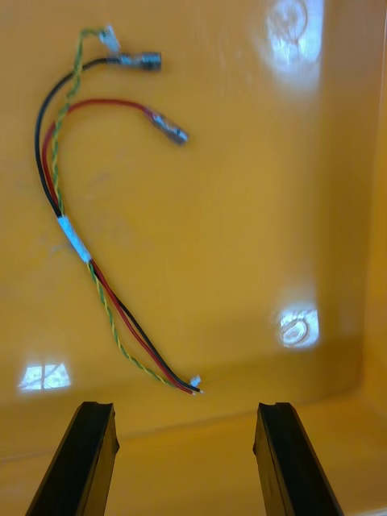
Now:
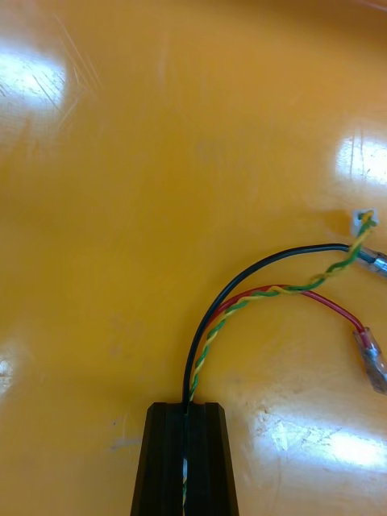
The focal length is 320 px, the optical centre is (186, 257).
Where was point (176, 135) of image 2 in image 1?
out of view
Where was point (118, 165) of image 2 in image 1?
out of view
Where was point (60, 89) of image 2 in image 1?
out of view
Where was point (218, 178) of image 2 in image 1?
[28, 28]
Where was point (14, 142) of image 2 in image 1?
out of view
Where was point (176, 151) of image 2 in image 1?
out of view
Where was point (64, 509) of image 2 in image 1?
[48, 310]
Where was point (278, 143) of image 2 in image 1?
out of view
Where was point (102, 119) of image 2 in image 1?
out of view
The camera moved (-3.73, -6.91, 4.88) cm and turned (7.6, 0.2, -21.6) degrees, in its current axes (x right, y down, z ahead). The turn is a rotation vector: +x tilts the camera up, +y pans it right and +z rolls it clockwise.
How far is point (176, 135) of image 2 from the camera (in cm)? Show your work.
In image 1: out of view, so can't triangulate
Estimated depth ≈ 8.6 cm
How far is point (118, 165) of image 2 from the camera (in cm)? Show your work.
In image 1: out of view, so can't triangulate
Estimated depth ≈ 8.7 cm
